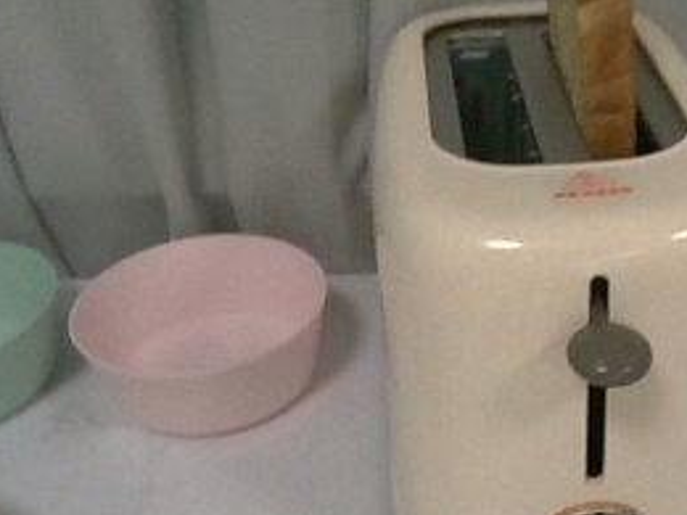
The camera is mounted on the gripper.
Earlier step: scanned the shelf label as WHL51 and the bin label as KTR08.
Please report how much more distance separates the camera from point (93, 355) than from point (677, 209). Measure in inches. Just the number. 6.7
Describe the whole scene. A cream toaster with a grey lever stands on the right of a white surface, with a slice of bread sticking out of one slot. To its left are an empty pink bowl and a green bowl cut off by the edge of the photo. A grey curtain hangs behind them.
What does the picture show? A cream toaster with a slice of bread in it stands beside a pink bowl and a partly visible green bowl on a white surface.
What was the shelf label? WHL51
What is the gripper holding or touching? No gripper is visible in the photo, so it can't be seen holding or touching anything.
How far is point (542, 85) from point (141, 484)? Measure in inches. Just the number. 9.4
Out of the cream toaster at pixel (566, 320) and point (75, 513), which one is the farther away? point (75, 513)
